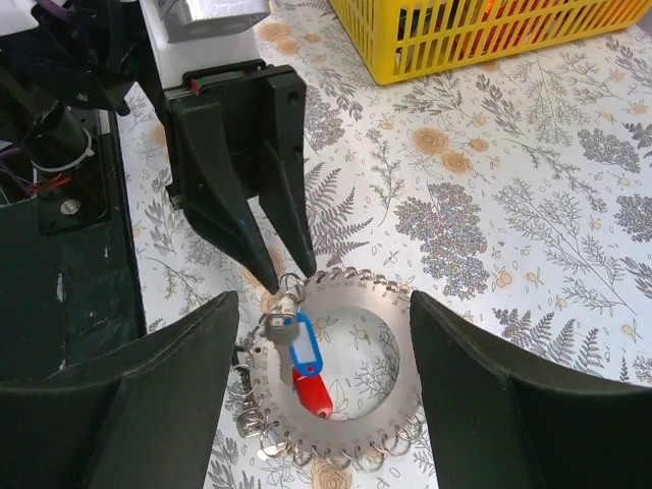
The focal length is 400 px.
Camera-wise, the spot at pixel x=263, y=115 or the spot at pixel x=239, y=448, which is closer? It's the spot at pixel x=263, y=115.
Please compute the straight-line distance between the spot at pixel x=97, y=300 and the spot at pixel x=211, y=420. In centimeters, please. About 31.1 cm apart.
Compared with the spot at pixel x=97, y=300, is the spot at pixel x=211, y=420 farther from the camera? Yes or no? no
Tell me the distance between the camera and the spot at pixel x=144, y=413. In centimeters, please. Looks like 7.4 cm.
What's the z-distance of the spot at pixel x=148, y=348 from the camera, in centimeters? That's 9.0 cm.
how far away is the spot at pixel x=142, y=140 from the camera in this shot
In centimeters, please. 46.3 cm or so.
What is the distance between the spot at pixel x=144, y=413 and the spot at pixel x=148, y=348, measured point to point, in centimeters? Around 1.9 cm.
